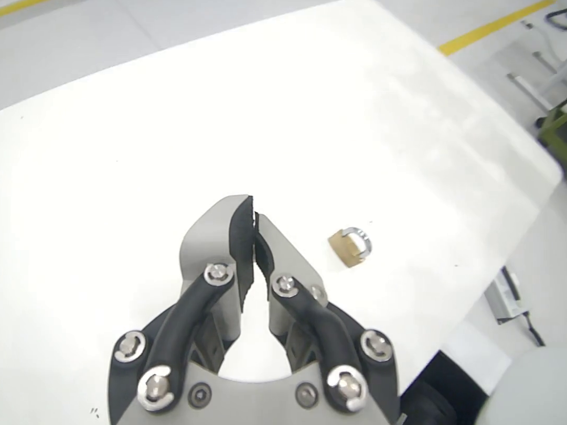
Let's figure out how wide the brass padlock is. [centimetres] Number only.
4.2

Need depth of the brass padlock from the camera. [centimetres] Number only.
29.7

